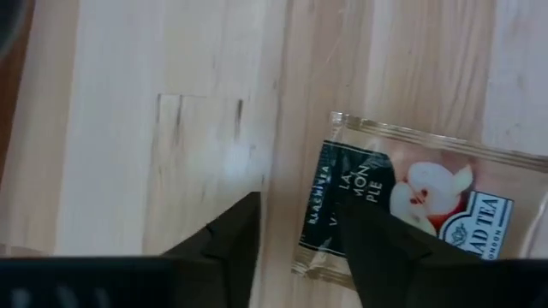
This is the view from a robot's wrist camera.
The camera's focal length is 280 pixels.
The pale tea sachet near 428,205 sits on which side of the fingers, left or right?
right
